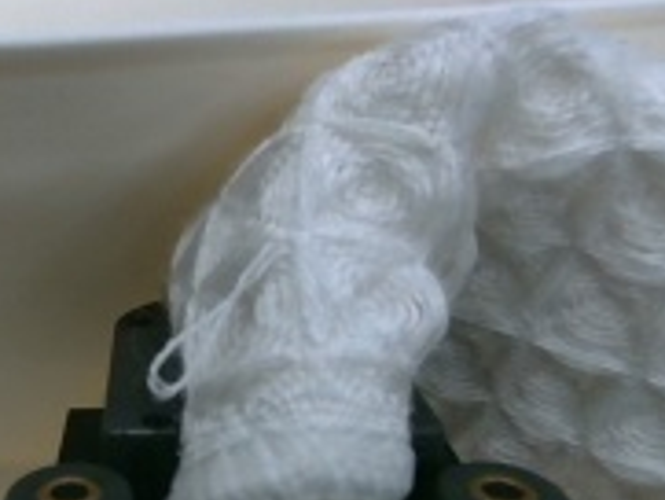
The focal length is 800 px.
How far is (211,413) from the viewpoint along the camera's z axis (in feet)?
0.238

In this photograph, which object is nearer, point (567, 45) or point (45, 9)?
point (567, 45)

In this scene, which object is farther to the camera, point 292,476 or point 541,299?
point 541,299

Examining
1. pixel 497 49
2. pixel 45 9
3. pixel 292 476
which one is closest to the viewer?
pixel 292 476

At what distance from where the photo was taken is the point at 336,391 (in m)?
0.071

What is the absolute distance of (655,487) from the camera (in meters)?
0.103

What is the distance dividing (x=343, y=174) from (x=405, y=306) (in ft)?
0.046

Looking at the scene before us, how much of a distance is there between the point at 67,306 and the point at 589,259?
0.065 m

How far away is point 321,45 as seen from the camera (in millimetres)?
83

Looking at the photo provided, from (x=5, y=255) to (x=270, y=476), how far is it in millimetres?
44

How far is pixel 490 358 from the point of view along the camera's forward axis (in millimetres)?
109

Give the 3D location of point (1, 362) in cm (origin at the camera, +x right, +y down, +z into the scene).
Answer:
(-5.0, 1.7, 11.4)

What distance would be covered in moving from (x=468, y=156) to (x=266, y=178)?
2.1cm

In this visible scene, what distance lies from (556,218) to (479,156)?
13 mm

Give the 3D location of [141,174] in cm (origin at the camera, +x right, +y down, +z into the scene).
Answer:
(-2.1, -0.8, 8.7)

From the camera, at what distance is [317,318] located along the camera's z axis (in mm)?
74

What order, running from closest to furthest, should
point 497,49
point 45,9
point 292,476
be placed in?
1. point 292,476
2. point 497,49
3. point 45,9

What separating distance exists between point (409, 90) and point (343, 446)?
0.117 feet

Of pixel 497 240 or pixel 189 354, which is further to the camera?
pixel 497 240

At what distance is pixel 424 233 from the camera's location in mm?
82

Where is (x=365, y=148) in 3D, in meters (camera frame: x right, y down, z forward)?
(0.003, -0.010, 0.081)

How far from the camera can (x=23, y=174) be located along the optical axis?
8.1 centimetres

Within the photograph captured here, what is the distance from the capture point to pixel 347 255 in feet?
0.253
